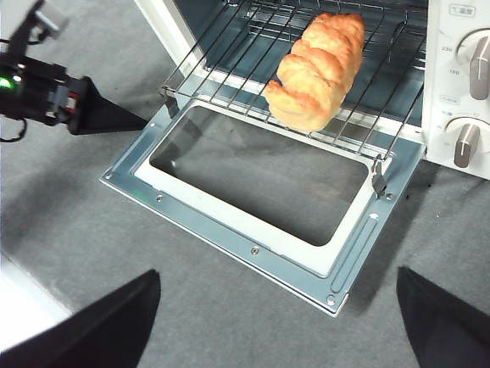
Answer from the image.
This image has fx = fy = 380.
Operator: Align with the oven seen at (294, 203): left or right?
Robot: Right.
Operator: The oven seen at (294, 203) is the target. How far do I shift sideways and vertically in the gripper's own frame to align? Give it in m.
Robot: Right by 0.016 metres and down by 0.082 metres.
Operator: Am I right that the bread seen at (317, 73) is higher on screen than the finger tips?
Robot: Yes.
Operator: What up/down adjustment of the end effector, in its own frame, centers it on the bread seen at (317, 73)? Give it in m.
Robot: Up by 0.048 metres.
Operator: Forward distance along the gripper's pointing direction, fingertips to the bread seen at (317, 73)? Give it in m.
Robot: 0.203 metres.
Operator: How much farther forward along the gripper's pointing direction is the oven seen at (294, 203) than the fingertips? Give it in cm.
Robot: 25.2 centimetres.
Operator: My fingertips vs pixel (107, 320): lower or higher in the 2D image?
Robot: Higher.
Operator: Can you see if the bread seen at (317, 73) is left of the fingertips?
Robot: No.
